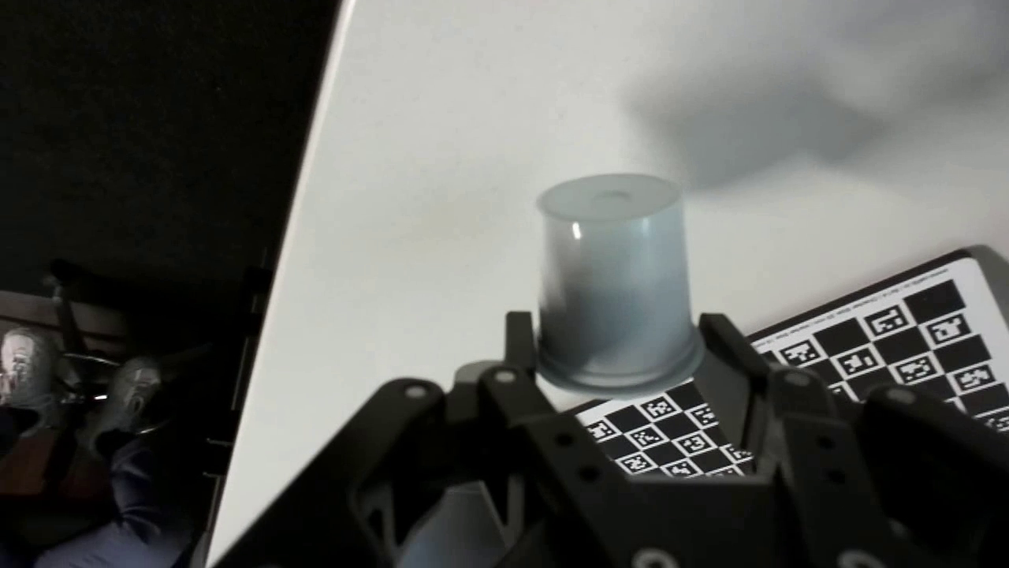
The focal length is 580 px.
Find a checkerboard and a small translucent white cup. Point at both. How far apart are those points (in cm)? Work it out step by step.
Checkerboard: pixel (860, 356), depth ≈ 28.8 cm
Small translucent white cup: pixel (616, 275), depth ≈ 13.8 cm
Offset in the image plane ≈ 15.4 cm
Depth offset = 28.8 - 13.8 = 15.0 cm
Total distance = sqrt(offset in the image plane^2 + depth offset^2) = sqrt(15.4^2 + 15.0^2) = 21.5 cm
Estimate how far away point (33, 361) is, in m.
1.467
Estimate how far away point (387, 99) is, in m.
0.163
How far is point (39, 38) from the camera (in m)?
1.021
